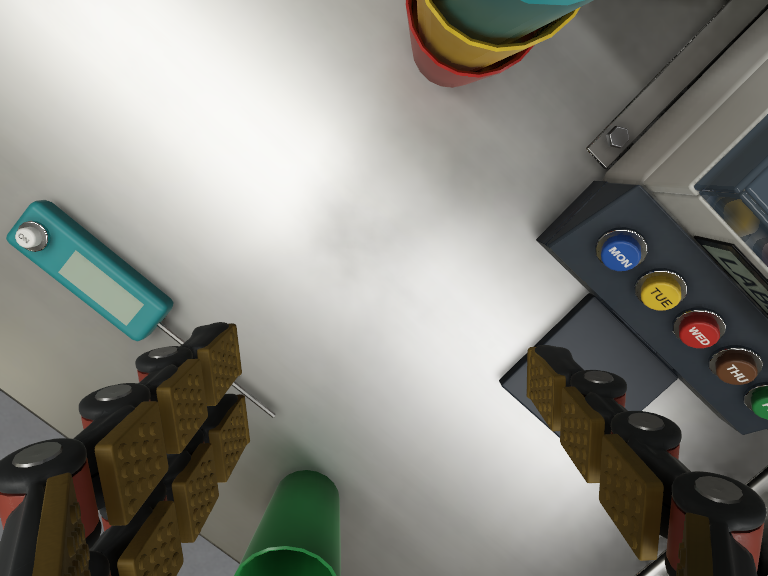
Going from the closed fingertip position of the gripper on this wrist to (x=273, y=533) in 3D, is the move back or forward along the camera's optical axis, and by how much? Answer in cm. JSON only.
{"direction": "forward", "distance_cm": 18.5}

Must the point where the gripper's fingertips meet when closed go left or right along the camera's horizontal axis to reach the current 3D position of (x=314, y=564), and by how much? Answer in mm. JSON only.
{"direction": "left", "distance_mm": 55}

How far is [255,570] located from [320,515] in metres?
0.06

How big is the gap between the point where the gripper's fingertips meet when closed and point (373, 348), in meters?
0.24

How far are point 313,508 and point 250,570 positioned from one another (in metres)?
0.06

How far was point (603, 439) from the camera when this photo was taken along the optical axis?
0.389 feet

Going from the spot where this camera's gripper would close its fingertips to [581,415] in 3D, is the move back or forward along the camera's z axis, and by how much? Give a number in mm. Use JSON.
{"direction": "back", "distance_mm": 34}

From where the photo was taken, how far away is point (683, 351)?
1.218 ft

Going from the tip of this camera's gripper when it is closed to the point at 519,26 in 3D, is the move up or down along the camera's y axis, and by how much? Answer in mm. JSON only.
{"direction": "up", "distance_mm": 129}

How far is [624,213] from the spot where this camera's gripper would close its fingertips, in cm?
23.7

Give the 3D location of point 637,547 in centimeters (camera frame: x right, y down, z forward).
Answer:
(5.2, 5.3, 10.5)

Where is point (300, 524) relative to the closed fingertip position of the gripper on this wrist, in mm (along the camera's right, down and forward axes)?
(-59, 132, 194)

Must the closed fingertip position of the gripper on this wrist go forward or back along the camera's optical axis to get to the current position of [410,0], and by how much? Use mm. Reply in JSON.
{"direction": "forward", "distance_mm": 95}

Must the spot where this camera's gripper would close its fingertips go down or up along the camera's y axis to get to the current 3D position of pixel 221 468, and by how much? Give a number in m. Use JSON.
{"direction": "down", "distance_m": 0.021}

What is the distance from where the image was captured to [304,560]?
0.41 m

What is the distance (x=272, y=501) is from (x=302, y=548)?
0.08 m

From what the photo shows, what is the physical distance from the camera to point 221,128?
1.214 ft

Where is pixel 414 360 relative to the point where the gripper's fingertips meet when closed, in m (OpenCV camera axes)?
(0.024, 0.024, 0.247)

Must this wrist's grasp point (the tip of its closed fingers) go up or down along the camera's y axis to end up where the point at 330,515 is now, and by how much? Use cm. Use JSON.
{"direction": "down", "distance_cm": 13.9}

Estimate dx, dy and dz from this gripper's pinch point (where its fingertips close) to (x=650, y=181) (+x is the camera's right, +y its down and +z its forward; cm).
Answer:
(15.7, -9.7, 13.8)
